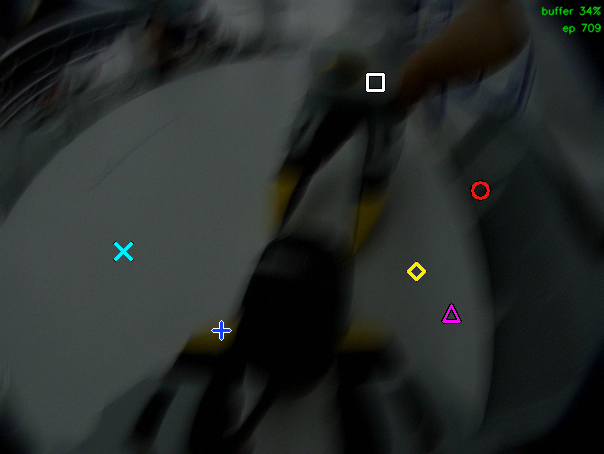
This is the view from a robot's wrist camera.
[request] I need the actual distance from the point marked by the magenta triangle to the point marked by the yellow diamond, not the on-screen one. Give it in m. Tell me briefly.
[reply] Best guess: 0.059 meters.
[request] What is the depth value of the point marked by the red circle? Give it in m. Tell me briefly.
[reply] Approximately 0.263 meters.
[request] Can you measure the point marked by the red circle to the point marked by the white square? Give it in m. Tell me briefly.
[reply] Somewhere around 0.280 meters.
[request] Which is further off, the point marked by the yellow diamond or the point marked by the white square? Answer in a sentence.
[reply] The point marked by the yellow diamond lies farther out.
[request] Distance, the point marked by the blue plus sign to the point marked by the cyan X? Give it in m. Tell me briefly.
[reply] Best guess: 0.186 meters.
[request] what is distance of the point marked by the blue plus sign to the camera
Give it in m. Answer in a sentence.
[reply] The camera is 0.094 meters from the point marked by the blue plus sign.
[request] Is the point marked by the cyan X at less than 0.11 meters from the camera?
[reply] no
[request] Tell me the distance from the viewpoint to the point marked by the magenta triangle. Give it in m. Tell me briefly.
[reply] Depth: 0.164 meters.
